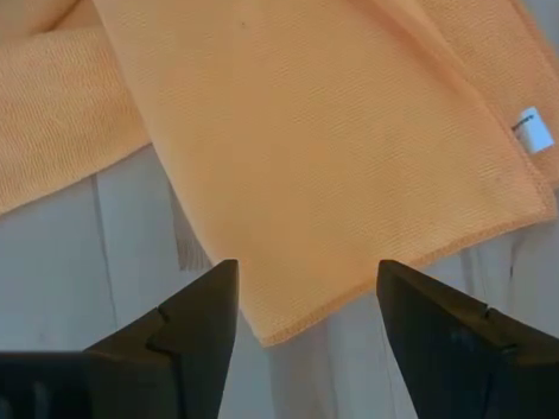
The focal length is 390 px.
how much left or right till im lined up with the white tag seen at x=529, y=128
1: 5 in to the right 2: 5 in to the left
Answer:
1
remaining fingertip advance to the white tag seen at x=529, y=128?
1: 2 in 2: 4 in
Answer:
2
From the wrist camera, does the cloth seen at x=330, y=102 show up left or right of the gripper?
1: left 2: right
Answer:
2
How far forward must the end effector still travel before its fingertips come level with the cloth seen at x=330, y=102?
1: 2 in 2: 1 in 3: 4 in 4: 7 in
Answer:
3
